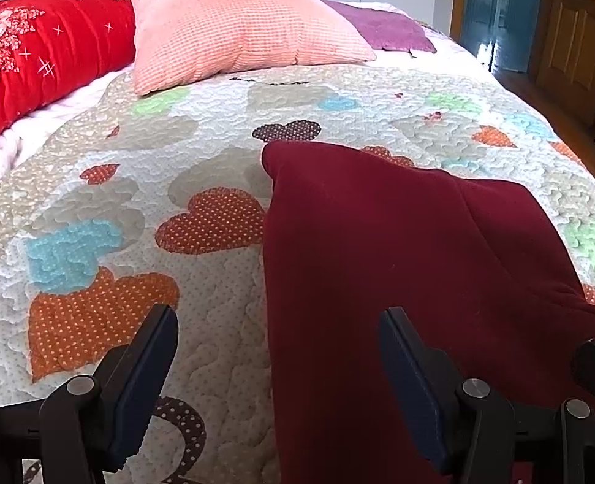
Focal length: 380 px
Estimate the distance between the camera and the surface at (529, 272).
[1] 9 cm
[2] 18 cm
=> [2] 18 cm
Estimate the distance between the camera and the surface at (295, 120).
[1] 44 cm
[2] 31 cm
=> [1] 44 cm
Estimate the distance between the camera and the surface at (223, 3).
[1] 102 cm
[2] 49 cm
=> [2] 49 cm
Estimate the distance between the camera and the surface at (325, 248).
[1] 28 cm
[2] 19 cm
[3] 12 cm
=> [2] 19 cm
